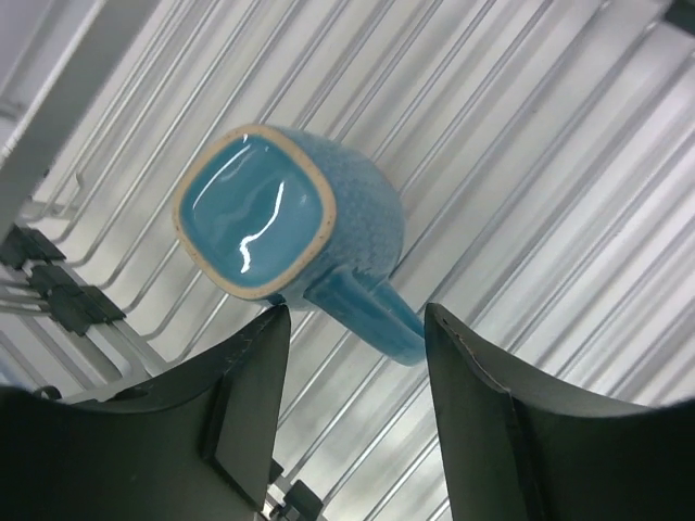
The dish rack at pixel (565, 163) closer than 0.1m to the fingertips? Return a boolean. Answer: False
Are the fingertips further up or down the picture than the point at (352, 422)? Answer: Up
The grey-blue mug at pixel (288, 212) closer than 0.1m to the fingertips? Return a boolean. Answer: True
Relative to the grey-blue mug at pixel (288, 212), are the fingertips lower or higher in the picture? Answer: Lower
